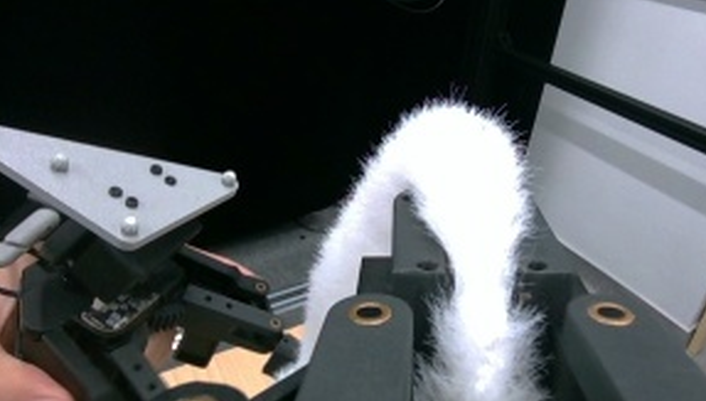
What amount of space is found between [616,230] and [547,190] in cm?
27.5

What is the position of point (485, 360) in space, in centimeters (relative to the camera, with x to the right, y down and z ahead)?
(2.0, 2.4, 7.8)

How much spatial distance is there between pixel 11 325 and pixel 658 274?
61.70 inches

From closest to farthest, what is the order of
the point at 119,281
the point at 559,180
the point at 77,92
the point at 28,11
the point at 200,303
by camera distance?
the point at 119,281 → the point at 200,303 → the point at 28,11 → the point at 77,92 → the point at 559,180

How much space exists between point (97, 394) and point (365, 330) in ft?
0.573

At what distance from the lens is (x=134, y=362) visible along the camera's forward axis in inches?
8.68

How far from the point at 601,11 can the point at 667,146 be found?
407 mm

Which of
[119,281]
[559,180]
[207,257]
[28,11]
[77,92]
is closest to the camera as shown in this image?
[119,281]

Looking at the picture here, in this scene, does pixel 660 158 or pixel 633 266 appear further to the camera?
pixel 633 266

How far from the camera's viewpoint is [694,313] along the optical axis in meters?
1.353

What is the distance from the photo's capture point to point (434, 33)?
5.240 feet

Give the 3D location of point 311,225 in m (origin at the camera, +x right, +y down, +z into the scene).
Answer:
(-0.141, 0.087, 1.929)

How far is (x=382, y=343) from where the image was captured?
0.065 metres

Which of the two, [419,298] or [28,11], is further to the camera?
[28,11]

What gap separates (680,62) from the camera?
1.217 m

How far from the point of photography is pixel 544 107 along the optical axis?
1.647m

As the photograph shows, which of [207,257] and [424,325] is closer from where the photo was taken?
[424,325]

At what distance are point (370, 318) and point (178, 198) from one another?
0.162m

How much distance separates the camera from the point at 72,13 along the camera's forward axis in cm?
115.8

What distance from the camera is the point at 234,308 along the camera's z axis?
0.844 ft

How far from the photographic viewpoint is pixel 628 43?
1328 millimetres

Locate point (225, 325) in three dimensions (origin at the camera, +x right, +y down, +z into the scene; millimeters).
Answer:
(-57, 57, 254)

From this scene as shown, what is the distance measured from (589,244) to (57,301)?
1643mm
